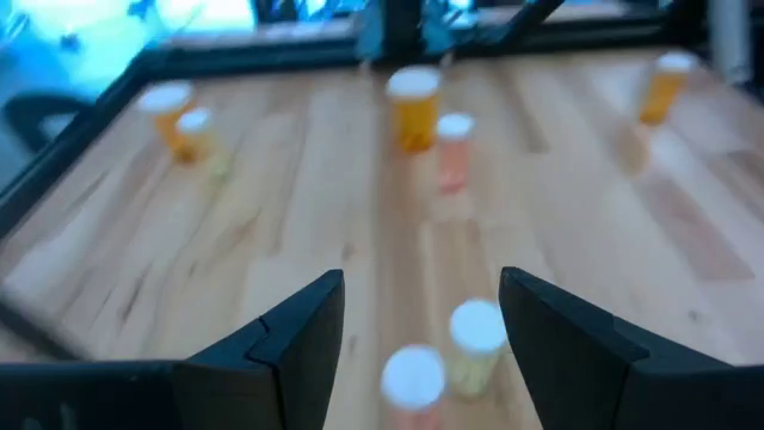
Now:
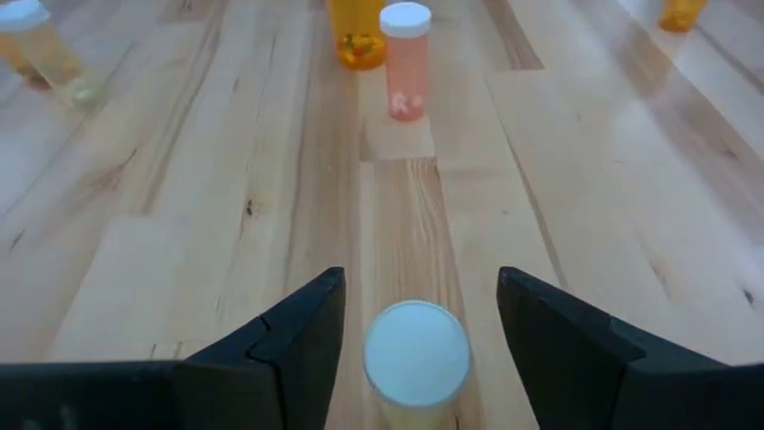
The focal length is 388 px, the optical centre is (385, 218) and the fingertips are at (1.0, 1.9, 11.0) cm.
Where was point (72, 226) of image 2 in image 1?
[226, 262]
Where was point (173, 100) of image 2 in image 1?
[282, 173]
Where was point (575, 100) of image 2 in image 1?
[576, 177]
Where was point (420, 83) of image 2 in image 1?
[463, 165]
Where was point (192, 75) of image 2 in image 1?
[293, 155]
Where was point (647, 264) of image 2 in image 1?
[625, 296]
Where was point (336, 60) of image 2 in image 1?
[397, 144]
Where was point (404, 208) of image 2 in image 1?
[455, 255]
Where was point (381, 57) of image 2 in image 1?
[430, 144]
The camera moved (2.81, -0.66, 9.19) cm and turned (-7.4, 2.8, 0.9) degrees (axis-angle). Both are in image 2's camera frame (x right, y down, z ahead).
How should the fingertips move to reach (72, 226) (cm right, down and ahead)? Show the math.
In image 1: (226, 262)
Lens distortion: small
Without the rotation = (226, 262) rotated by (7.4, -2.8, -0.9) degrees = (205, 215)
Parallax in x = 205 - 72 = 133 px
Pixels from centre = 205 - 385 = -180 px
Depth = (focal length × move right - pixels from centre × move ahead) / parallax = (388 × 2.81 - (-180) × 9.19) / 133 = (1090.28 - (-1654.2)) / 133 = 2744.48 / 133 = 20.6 cm
Right of the camera ≈ -16.9 cm
Down from the camera ≈ 0.4 cm
Offset = (right, down, depth) - fingertips = (-16.9, 0.4, 20.6) - (1.0, 1.9, 11.0) = (-17.9, -1.5, 9.6) cm
Is that point where the fingertips would close? no
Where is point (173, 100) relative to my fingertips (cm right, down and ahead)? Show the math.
In image 1: (282, 173)
Lens distortion: small
Without the rotation = (282, 173) rotated by (7.4, -2.8, -0.9) degrees = (258, 122)
Parallax in x = 258 - 173 = 85 px
Pixels from centre = 258 - 385 = -127 px
Depth = (focal length × move right - pixels from centre × move ahead) / parallax = (388 × 2.81 - (-127) × 9.19) / 85 = (1090.28 - (-1167.13)) / 85 = 2257.41 / 85 = 26.6 cm
Right of the camera ≈ -14.7 cm
Down from the camera ≈ -8.2 cm
Offset = (right, down, depth) - fingertips = (-14.7, -8.2, 26.6) - (1.0, 1.9, 11.0) = (-15.7, -10.1, 15.6) cm
Is that point where the fingertips would close? no
